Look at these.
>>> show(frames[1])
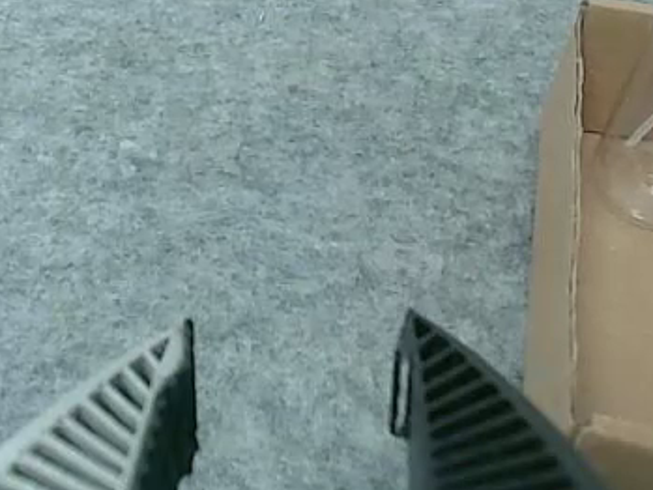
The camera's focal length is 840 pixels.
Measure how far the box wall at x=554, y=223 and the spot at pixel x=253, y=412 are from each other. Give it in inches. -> 4.3
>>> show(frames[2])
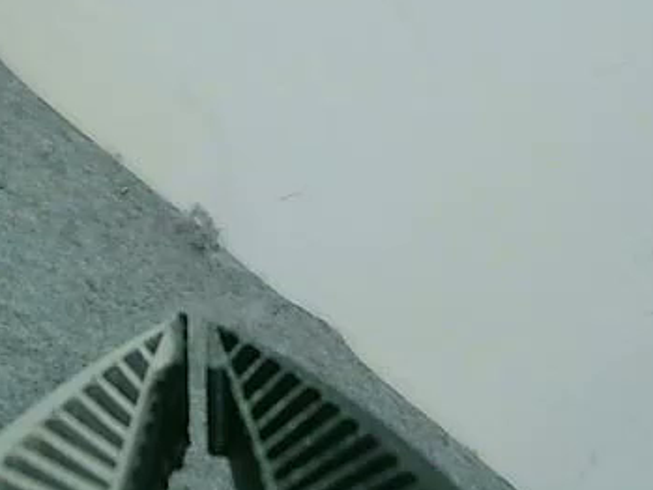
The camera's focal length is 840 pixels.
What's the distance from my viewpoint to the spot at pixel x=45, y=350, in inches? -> 12.8
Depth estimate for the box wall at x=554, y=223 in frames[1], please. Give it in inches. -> 10.6
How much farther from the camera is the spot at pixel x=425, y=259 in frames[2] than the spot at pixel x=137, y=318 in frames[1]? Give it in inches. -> 9.6
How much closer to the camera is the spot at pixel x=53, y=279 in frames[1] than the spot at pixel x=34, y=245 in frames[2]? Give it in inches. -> 4.2
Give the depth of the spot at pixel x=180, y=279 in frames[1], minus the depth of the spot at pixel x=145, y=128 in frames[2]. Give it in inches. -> -11.0
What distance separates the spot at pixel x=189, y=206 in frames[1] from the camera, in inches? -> 11.3
